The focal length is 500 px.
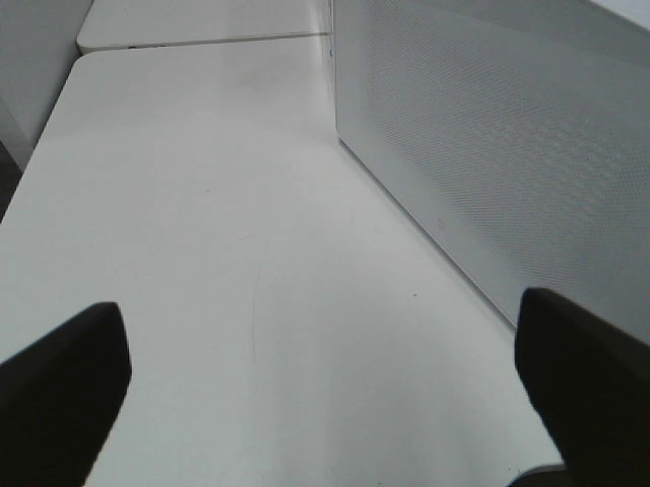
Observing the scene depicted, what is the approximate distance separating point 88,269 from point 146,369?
4.82 inches

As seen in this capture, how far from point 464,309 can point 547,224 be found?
127mm

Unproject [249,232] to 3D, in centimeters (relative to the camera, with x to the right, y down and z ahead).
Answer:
(-7.1, 1.1, 47.9)

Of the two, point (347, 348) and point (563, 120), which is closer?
point (563, 120)

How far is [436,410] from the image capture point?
0.365m

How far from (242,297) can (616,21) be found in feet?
1.073

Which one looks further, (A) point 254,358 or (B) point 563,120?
(A) point 254,358

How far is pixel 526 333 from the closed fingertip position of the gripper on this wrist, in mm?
48

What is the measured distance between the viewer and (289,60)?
2.192 ft

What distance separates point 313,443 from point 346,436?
2.4cm

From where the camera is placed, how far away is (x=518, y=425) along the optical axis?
14.02 inches

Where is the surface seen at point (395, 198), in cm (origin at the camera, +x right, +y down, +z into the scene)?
(7.2, -2.3, 49.7)

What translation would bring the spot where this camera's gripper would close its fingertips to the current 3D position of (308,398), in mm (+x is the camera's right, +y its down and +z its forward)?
(-11, 100, 253)

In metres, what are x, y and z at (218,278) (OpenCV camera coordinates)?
(-0.093, 0.051, 0.446)

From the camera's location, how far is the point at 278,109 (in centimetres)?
60.1

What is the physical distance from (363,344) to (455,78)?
0.212 meters

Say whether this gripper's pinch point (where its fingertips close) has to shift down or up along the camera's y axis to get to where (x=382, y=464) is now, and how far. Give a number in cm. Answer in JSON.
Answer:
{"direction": "down", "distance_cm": 13.3}

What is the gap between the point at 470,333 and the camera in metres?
0.403

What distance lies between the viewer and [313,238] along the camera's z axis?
471mm

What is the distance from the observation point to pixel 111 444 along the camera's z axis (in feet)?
1.171

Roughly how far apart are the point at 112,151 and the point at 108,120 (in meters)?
0.060

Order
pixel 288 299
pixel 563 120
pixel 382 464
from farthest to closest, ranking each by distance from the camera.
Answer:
pixel 288 299, pixel 382 464, pixel 563 120

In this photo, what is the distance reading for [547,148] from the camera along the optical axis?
290 mm

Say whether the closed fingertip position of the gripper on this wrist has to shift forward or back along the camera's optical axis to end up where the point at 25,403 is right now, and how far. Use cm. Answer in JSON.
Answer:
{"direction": "back", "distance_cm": 3.8}

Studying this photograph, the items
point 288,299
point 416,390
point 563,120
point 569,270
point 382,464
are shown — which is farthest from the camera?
point 288,299

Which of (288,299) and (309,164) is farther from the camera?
(309,164)

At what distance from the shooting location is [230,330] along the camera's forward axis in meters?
0.412
